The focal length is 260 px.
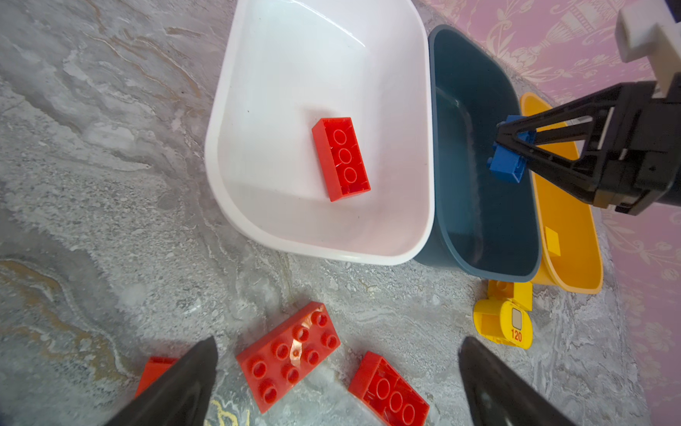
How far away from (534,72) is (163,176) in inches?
27.85

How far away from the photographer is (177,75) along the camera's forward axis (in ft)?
0.609

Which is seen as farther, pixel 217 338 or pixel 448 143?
pixel 448 143

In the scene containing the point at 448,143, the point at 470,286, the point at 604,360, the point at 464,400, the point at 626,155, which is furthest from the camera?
the point at 604,360

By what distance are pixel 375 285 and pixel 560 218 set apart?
350 millimetres

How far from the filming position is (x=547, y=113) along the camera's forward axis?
203mm

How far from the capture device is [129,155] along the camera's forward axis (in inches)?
6.42

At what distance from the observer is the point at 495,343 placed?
0.316 m

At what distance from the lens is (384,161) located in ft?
0.839

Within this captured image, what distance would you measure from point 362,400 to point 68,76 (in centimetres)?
27.6

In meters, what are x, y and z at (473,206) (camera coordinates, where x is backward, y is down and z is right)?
(-0.337, -0.009, 0.171)

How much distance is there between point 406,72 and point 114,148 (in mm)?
245

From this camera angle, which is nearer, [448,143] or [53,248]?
[53,248]

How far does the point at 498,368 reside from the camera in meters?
0.077

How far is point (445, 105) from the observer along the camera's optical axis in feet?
1.142

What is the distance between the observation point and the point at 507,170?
22.5 cm

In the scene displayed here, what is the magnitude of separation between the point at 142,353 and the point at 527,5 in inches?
25.01

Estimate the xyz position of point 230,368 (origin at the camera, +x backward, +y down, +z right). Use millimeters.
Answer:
(-173, 95, -72)

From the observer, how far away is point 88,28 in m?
0.163

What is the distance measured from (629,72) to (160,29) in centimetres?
83.7

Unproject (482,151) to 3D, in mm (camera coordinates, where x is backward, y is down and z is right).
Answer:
(-349, -78, 191)

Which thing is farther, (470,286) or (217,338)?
(470,286)

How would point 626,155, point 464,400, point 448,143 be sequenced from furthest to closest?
point 448,143, point 464,400, point 626,155
